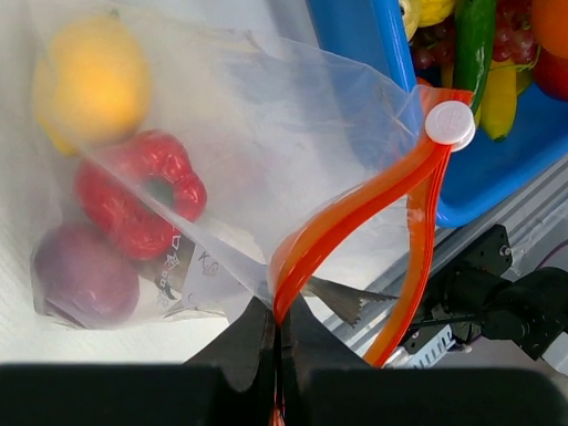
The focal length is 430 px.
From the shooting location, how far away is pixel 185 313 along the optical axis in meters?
0.351

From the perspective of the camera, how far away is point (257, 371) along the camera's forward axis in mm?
73

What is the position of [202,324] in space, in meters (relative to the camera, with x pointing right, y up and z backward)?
(-0.074, -0.101, -0.387)

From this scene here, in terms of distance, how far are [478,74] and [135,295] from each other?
0.331 metres

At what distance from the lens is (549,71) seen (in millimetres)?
404

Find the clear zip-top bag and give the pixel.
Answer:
(254,107)

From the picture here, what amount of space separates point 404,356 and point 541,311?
0.565 ft

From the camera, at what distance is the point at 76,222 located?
11.65 inches

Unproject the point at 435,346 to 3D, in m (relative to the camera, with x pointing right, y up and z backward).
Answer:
(0.195, -0.173, -0.545)

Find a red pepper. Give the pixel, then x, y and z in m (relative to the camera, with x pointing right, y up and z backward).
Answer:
[136,190], at (-0.097, 0.014, -0.286)

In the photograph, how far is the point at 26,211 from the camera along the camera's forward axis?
1.001 feet

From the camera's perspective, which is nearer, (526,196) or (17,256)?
(17,256)

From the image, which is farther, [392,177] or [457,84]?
[457,84]

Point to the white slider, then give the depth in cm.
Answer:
(450, 123), 13.5 cm

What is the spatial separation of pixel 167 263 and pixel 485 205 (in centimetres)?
25.3

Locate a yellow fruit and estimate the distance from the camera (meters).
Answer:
[92, 80], 0.280 meters

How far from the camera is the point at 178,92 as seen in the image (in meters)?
0.338

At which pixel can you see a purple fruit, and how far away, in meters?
(84,273), 0.286 meters

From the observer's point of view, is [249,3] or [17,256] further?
[249,3]

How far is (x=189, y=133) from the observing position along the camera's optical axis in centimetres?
34.2

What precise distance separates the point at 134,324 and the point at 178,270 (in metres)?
0.077

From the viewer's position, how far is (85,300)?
11.26 inches
